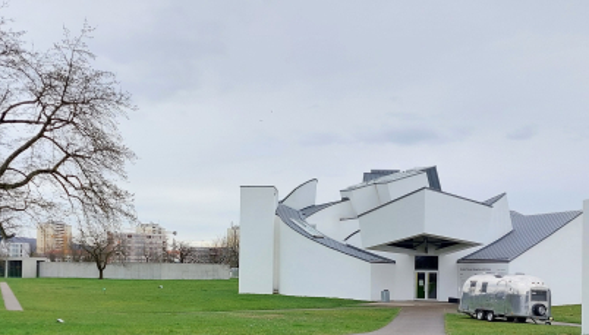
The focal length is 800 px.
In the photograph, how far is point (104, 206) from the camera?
23.2 m

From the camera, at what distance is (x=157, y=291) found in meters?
66.5

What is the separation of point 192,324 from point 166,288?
155ft

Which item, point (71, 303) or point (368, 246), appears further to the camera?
point (368, 246)

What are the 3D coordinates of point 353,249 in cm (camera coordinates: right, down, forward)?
(477, 664, 6486)

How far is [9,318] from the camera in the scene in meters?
30.1

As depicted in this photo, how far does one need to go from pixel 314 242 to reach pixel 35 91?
44333mm

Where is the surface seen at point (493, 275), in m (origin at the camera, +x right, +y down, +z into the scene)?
(9.24, 5.06, 37.87)

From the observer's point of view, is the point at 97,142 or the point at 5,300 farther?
the point at 5,300

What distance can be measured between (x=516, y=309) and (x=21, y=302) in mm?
27732

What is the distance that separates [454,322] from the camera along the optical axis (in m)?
33.5

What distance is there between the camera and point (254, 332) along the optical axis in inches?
858

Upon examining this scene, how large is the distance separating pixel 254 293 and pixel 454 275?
17.0 meters

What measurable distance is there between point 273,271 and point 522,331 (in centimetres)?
4380

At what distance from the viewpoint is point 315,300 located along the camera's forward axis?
188 feet

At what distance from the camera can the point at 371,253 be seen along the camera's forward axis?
64232 millimetres

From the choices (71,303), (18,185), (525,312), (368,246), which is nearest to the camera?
(18,185)

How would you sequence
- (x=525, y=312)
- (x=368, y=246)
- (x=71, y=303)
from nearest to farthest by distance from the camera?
(x=525, y=312) → (x=71, y=303) → (x=368, y=246)

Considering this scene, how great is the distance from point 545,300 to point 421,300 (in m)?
27.1

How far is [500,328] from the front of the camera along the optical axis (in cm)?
2919

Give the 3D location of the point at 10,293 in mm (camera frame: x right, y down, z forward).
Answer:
(-21031, 9361, 57826)

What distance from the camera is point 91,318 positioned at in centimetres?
3076

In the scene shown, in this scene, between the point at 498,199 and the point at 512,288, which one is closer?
the point at 512,288
